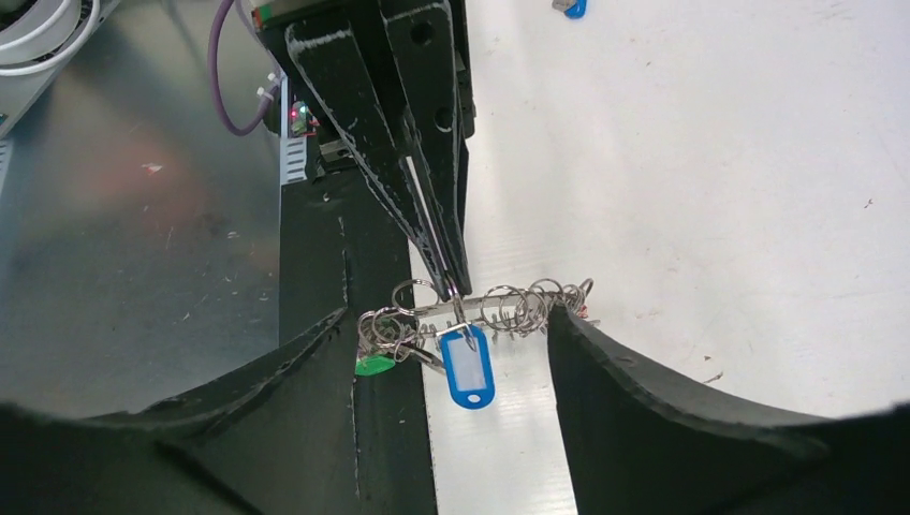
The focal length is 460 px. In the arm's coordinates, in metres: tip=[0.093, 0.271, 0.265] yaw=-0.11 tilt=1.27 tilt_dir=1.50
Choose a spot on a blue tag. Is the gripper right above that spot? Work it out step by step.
Blue tag: at (469, 370)
Going straight down, the gripper lands at: (470, 355)
Error right in the picture ≈ 0.000 m
Error up in the picture ≈ -0.006 m
Picture right, in the arm's axes = (cos(yaw), sin(yaw)) = (cos(-0.11), sin(-0.11)) = (0.994, -0.110)
Picture up, in the arm's axes = (-sin(yaw), cos(yaw)) = (0.110, 0.994)
Move = error right * picture right + error up * picture up = 0.000 * (0.994, -0.110) + (-0.006) * (0.110, 0.994) = (-0.001, -0.006) m
Goal = tip + move = (0.093, 0.271) + (-0.001, -0.006) = (0.092, 0.265) m
Distance to move = sqrt((-0.001)^2 + (-0.006)^2) = 0.006 m
Lined up (within 0.02 m)? 0.006 < 0.02, so yes
